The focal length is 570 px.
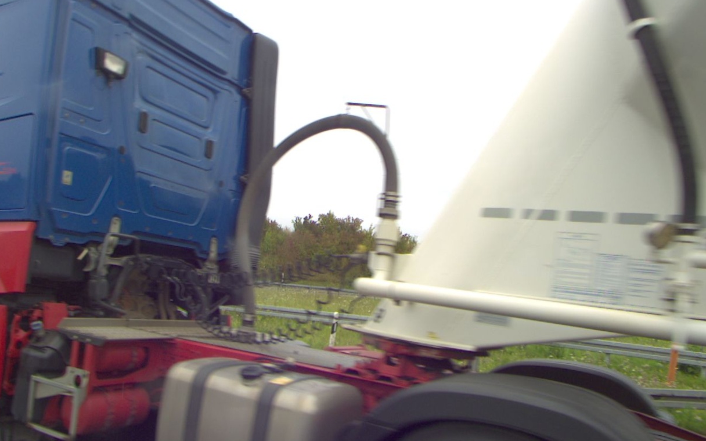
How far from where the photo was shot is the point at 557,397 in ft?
11.5

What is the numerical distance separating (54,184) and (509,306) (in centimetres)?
273

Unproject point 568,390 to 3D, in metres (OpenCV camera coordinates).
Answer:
(1.33, 1.02, 3.60)

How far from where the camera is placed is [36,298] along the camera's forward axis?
334cm

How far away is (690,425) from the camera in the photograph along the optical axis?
3234 millimetres

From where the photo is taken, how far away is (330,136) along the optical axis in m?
4.12

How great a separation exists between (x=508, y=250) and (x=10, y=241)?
305 centimetres

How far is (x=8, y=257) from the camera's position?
3.51 m

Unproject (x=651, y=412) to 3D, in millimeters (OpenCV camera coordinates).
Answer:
(1709, 1074, 3368)

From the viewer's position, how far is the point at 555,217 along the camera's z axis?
280 cm

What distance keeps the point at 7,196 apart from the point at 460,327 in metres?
2.95

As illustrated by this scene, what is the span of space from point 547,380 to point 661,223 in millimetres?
1414

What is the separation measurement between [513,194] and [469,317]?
69cm

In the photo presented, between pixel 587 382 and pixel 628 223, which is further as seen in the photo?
pixel 587 382

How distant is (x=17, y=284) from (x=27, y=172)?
69 centimetres

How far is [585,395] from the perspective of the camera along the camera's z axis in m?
3.52

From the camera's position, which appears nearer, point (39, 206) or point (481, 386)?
point (481, 386)

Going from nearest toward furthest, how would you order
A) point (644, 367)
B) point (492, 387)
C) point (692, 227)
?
1. point (692, 227)
2. point (644, 367)
3. point (492, 387)

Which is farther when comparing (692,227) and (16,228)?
(16,228)

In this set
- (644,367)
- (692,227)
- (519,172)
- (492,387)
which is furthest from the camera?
(492,387)

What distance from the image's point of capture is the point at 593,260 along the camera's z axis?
9.32 ft

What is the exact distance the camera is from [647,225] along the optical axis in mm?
2645

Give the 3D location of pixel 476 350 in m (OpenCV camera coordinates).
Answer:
(0.63, 0.64, 2.94)
